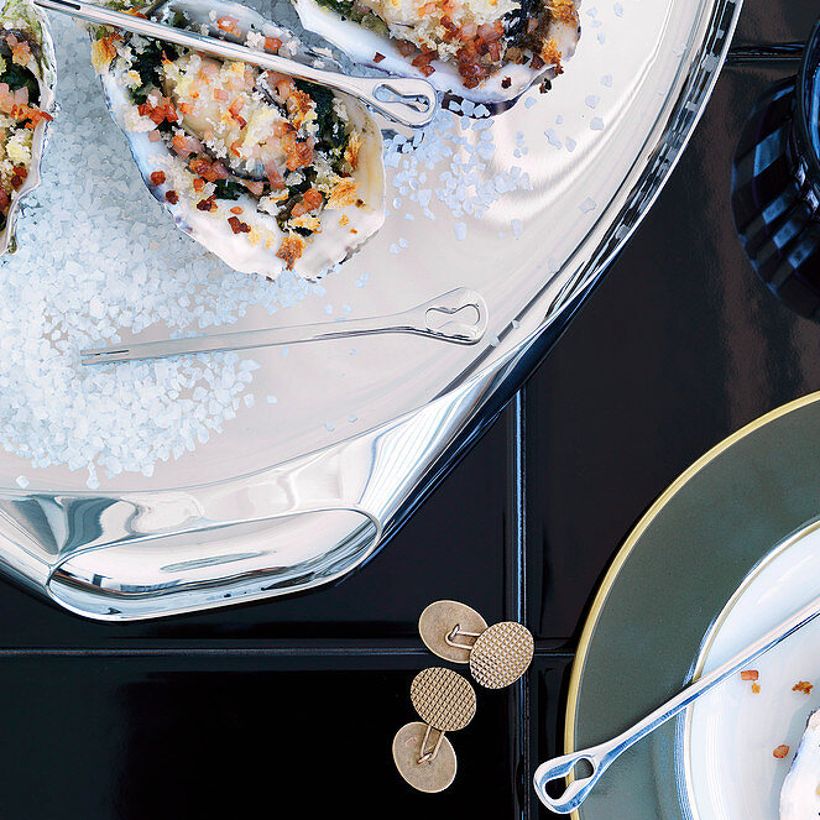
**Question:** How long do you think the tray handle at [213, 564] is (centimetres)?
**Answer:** That's around 9.5 centimetres.

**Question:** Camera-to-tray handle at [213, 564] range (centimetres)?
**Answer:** Depth: 39.4 centimetres.

